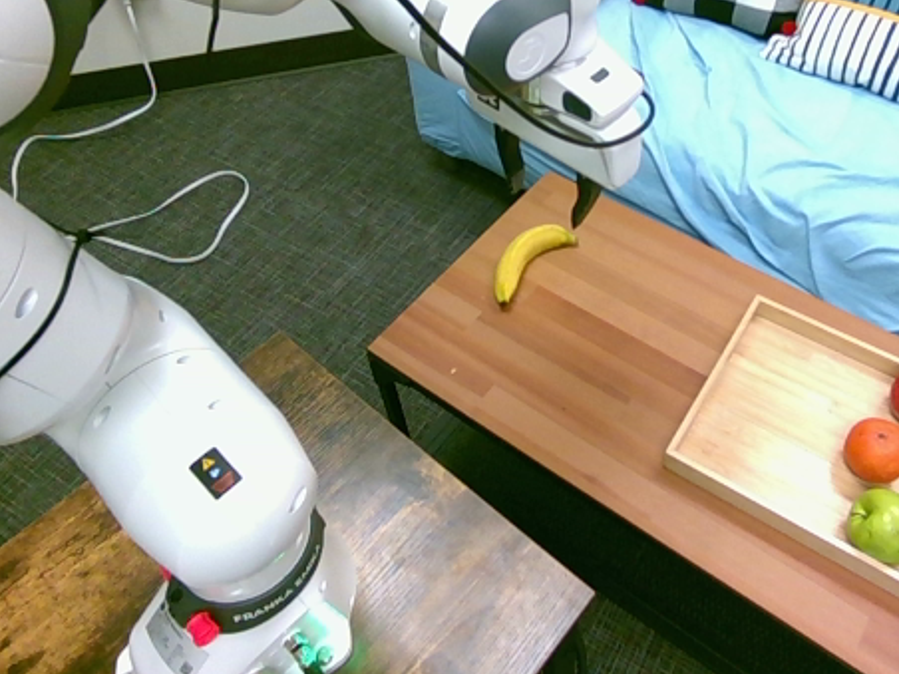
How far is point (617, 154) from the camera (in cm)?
73.3
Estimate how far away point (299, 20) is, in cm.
41.9
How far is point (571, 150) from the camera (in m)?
0.781
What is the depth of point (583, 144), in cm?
76.4
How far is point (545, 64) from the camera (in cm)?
63.4
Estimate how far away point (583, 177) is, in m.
0.808
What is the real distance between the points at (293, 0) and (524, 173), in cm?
51.2
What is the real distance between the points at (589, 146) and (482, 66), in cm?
18.8
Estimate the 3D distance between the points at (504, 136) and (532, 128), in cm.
6.3
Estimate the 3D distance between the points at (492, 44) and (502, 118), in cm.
23.5
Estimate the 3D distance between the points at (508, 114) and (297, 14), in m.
0.414
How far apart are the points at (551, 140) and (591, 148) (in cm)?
5.1
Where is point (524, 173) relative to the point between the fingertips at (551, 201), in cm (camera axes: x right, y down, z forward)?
-3.1, -3.1, 0.5
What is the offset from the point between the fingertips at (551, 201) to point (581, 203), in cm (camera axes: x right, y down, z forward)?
3.0, 0.4, -5.7
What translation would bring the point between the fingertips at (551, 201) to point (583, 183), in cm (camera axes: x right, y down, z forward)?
3.0, -1.5, -8.1
